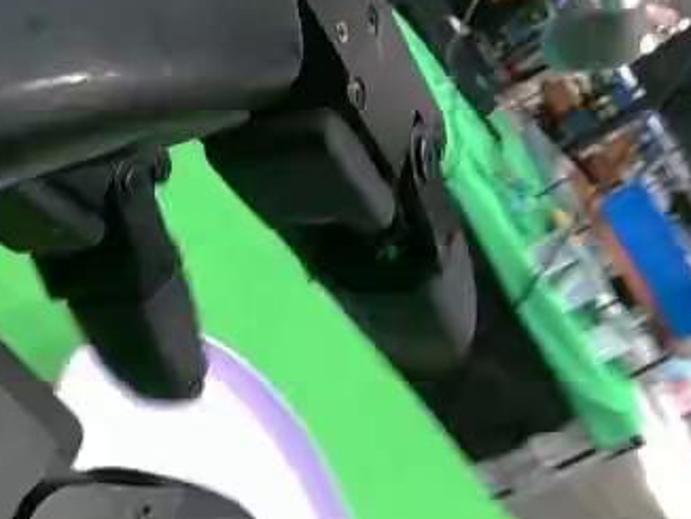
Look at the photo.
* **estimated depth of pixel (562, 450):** 1.30 metres
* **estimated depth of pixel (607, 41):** 1.73 metres
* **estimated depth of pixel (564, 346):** 1.23 metres
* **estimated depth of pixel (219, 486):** 0.39 metres
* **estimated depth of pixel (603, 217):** 1.26 metres
